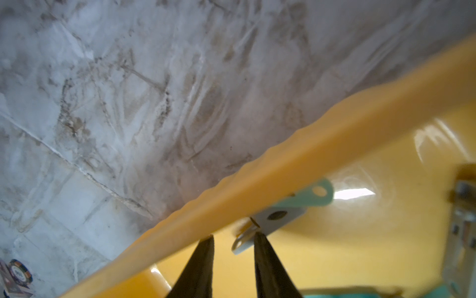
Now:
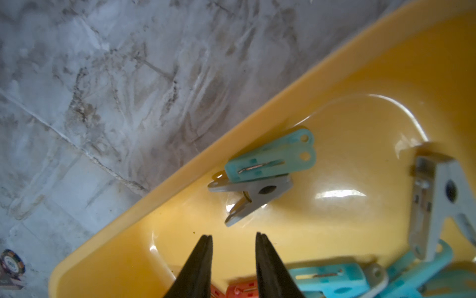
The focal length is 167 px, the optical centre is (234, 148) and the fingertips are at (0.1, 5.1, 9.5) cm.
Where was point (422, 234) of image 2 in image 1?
[463, 273]
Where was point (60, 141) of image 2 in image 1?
[52, 156]
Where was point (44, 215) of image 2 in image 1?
[44, 229]
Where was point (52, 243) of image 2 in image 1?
[55, 255]
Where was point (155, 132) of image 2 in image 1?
[148, 148]
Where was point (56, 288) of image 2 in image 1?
out of view
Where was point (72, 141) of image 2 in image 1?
[64, 156]
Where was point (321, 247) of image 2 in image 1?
[335, 275]
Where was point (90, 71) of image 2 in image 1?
[76, 82]
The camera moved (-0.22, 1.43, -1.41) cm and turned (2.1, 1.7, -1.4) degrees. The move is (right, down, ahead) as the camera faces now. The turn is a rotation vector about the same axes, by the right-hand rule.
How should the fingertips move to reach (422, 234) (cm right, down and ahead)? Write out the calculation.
Same point in image 1: (463, 273)
Lens distortion: small
With the camera's turn undone = (463, 273) rotated by (-2.1, -1.7, 1.4) degrees = (452, 283)
Shift in y = 283 - 234 = 49 px
Pixels from centre = 283 - 148 = 135 px
Depth = (focal length * move down - pixels from centre * move ahead) / shift = (167 * 1.43 - 135 * (-1.41)) / 49 = (238.81 - (-190.35)) / 49 = 429.16 / 49 = 8.8 cm
Right of the camera ~ 9.9 cm
Down from the camera ~ 4.2 cm
Offset = (right, down, depth) - fingertips = (9.9, 4.2, 8.8) - (0.1, 5.1, 9.5) = (9.8, -0.9, -0.7) cm
Between the fingers? no
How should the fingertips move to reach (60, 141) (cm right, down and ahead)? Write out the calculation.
Same point in image 1: (52, 156)
Lens distortion: small
With the camera's turn undone = (52, 156) rotated by (-2.1, -1.7, 1.4) degrees = (40, 158)
Shift in x = 40 - 60 = -20 px
Pixels from centre = 40 - 234 = -194 px
Depth = (focal length * move right - pixels from centre * move ahead) / shift = (167 * (-0.22) - (-194) * (-1.41)) / (-20) = (-36.74 - 273.54) / (-20) = -310.28 / (-20) = 15.5 cm
Right of the camera = (x - centre x) * depth / focal length = (60 - 234) * 15.5 / 167 = -16.1 cm
Down from the camera = (y - centre y) * depth / focal length = (141 - 148) * 15.5 / 167 = -0.6 cm
Offset = (right, down, depth) - fingertips = (-16.1, -0.6, 15.5) - (0.1, 5.1, 9.5) = (-16.2, -5.7, 6.0) cm
Between the fingers? no
